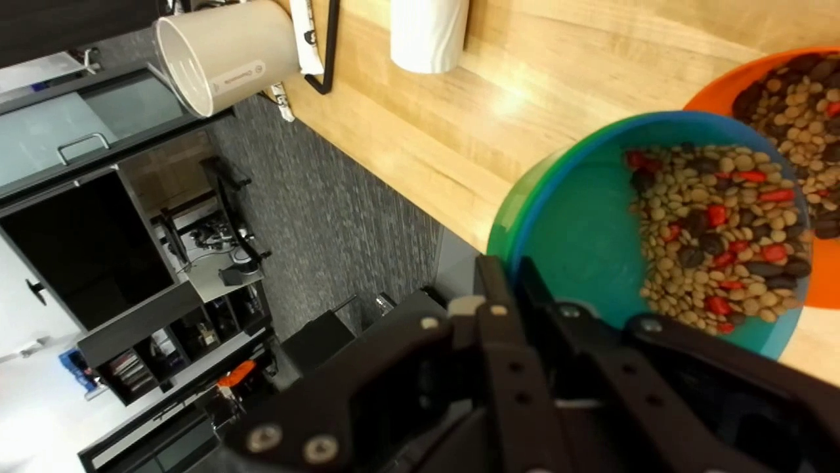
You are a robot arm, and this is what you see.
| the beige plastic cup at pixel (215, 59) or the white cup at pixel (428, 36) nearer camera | white cup |
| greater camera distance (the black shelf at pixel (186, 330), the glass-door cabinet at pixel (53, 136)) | black shelf |
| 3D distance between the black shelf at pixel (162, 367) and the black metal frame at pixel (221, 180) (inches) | 68.9 |
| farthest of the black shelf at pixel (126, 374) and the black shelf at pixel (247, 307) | black shelf at pixel (247, 307) |
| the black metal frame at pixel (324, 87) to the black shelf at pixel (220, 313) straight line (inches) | 171.6 |
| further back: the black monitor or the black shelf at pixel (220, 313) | black shelf |
